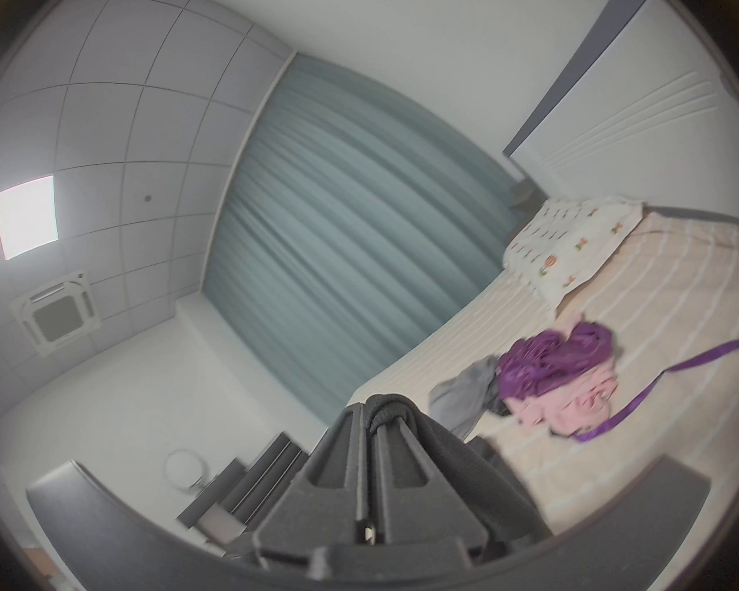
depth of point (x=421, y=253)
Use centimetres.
Approx. 154.4 centimetres
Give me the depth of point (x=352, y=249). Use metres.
Approx. 1.723 metres
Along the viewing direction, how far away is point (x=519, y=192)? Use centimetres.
Approx. 109.4 centimetres
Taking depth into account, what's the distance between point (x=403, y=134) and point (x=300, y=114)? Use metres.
Approx. 0.971 metres
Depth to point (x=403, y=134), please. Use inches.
Approx. 51.0 inches
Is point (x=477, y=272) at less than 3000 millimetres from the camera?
Yes
